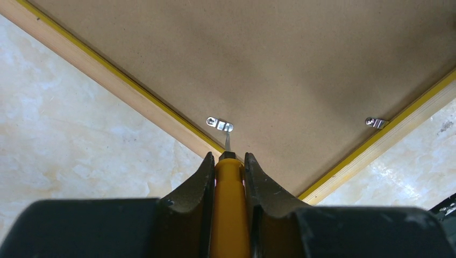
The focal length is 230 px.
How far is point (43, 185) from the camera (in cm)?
23.9
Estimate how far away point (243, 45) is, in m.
0.17
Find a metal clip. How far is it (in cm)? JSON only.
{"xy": [376, 123], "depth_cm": 19.9}
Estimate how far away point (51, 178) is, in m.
0.24
